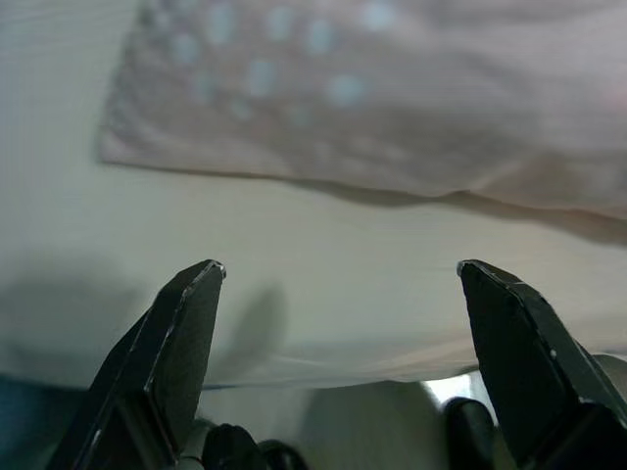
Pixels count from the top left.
How far into the scene is the spot at pixel <157, 238>, counting from the camera? 0.220 meters.
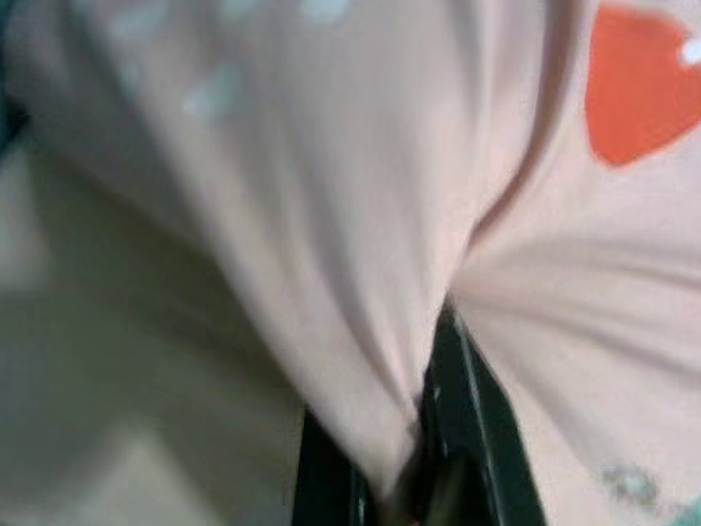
How far into the scene is the spot at pixel <503, 470>, counting from the camera? 0.067 meters.
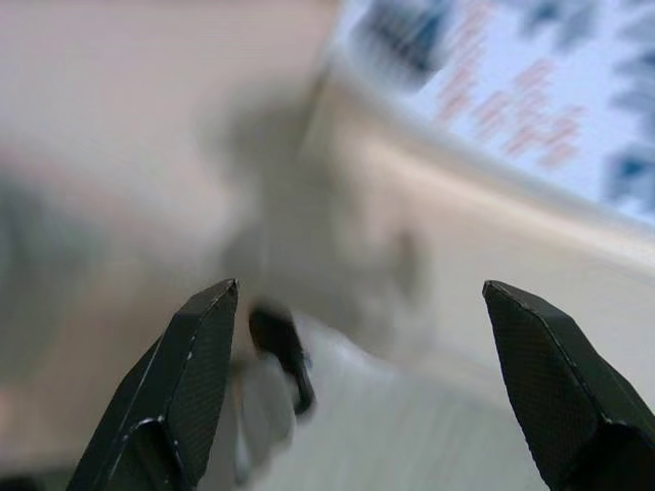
How far into the scene is the spot at pixel <490, 305>, counting from the camera? 0.109 meters.
